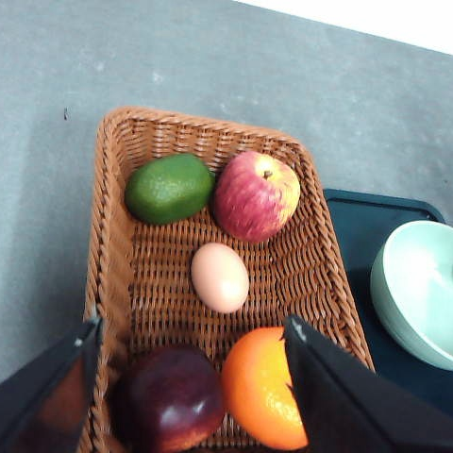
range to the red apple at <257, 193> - 34.0 cm
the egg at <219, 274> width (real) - 4.3 cm
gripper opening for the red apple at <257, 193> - 6.8 cm
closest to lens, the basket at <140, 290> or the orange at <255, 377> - the orange
